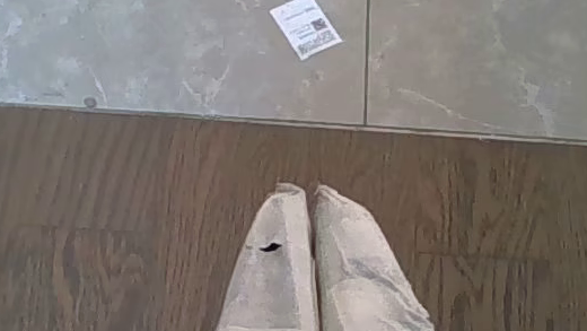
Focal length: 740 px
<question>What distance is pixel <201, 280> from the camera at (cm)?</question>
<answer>I'd estimate 69.6 centimeters.</answer>
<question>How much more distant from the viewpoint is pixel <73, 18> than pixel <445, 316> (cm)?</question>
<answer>Close to 12.4 centimeters.</answer>
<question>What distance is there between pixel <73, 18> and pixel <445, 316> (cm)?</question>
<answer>I'd say 50.8 centimeters.</answer>
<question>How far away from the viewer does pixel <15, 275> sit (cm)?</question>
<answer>Estimated at 68.3 centimeters.</answer>
